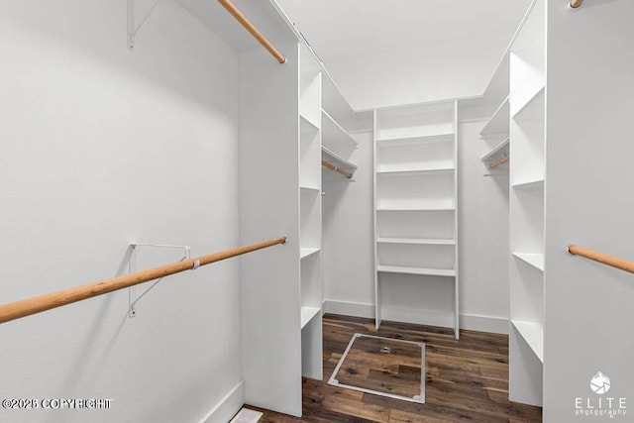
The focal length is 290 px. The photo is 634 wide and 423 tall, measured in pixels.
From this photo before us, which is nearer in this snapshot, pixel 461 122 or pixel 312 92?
pixel 312 92

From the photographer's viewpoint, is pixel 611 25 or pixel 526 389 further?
pixel 526 389

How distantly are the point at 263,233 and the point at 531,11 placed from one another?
1758 mm

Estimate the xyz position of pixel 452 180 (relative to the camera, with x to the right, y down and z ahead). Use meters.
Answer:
(1.33, -0.30, 2.82)

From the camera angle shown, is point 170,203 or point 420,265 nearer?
point 170,203

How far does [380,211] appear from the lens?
3016mm

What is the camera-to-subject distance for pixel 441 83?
288 centimetres

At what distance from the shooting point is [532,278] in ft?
5.61

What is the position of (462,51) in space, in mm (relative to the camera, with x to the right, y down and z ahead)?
(1412, -1561, 2797)

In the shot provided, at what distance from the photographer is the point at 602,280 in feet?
3.98

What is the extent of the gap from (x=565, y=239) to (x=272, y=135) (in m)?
1.53

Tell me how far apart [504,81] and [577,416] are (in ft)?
6.85

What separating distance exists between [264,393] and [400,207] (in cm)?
204

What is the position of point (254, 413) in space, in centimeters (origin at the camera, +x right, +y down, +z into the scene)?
(-37, 119, 169)

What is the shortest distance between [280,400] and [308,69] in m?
2.11

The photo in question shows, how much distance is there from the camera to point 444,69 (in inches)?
113

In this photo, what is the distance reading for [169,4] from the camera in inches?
50.9

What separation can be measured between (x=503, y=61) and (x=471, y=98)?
0.72 meters

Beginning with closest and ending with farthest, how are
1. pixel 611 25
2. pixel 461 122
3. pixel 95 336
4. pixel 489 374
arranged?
pixel 95 336 < pixel 611 25 < pixel 489 374 < pixel 461 122

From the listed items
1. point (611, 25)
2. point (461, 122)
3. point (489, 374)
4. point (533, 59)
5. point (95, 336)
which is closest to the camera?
point (95, 336)

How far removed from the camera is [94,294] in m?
0.69

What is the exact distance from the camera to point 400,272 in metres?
2.91

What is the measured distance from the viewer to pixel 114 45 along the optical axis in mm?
1046
